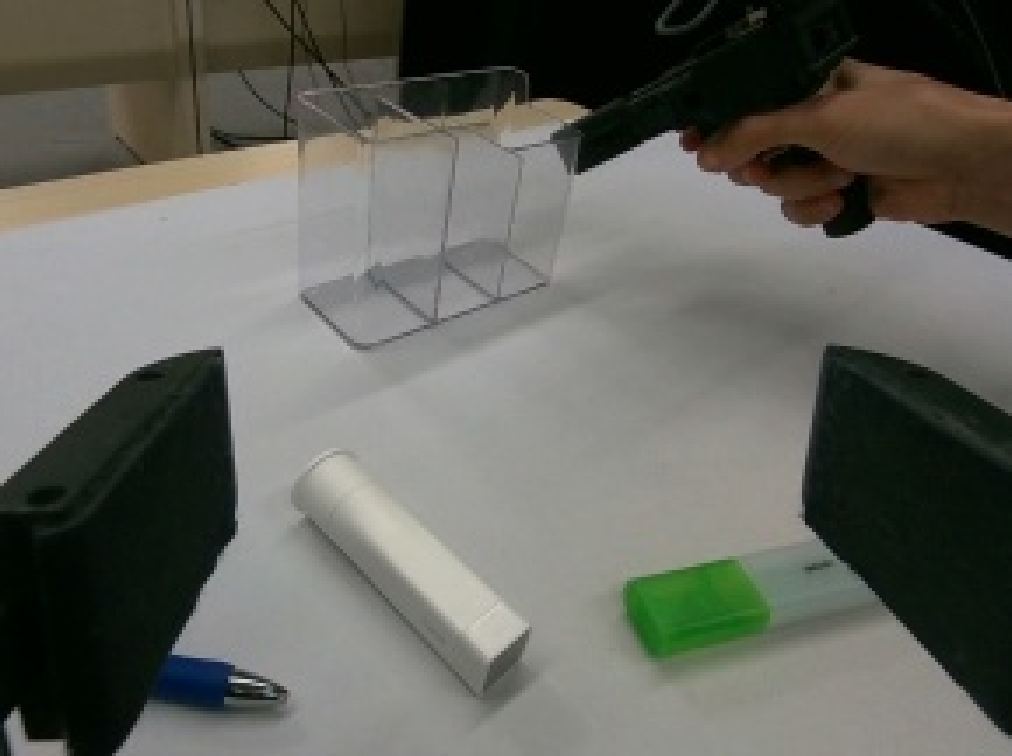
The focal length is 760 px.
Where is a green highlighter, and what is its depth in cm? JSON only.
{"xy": [702, 607], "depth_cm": 23.6}
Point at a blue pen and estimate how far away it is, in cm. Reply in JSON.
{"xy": [197, 680], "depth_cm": 20.4}
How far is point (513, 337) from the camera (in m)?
0.372
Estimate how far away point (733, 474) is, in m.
0.310
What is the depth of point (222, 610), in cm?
23.2
